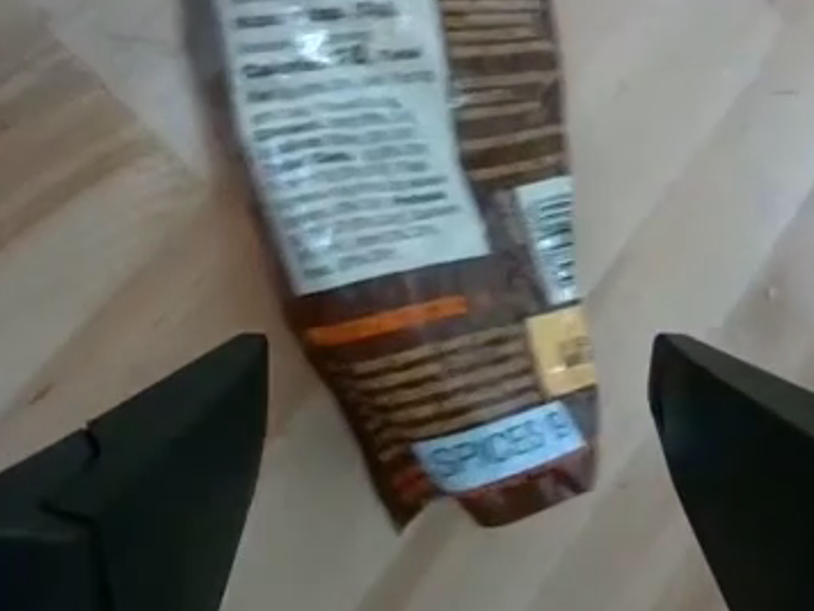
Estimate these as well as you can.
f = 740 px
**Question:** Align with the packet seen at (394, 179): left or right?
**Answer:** left

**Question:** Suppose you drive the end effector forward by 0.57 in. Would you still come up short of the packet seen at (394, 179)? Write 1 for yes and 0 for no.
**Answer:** 1

